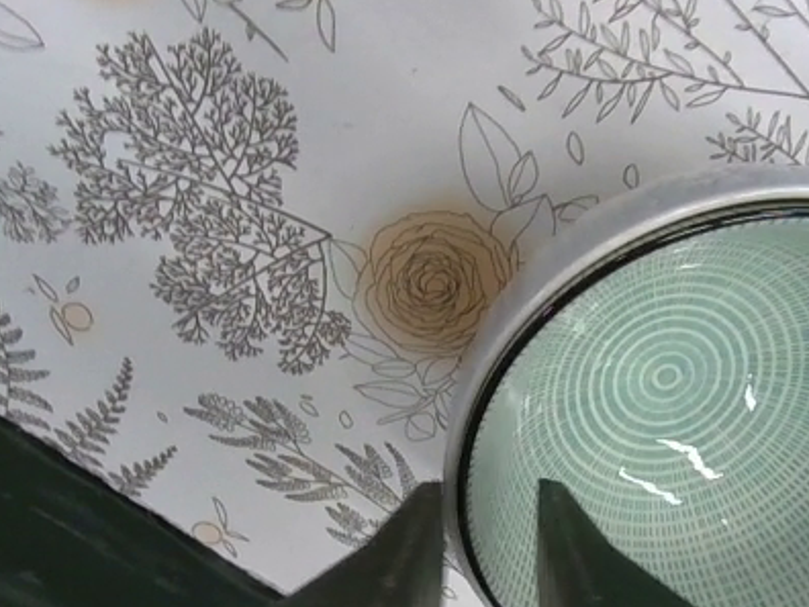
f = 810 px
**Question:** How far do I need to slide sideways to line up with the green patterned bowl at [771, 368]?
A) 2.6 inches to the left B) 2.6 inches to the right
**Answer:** B

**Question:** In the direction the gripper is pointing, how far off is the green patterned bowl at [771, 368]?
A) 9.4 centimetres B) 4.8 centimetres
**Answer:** B

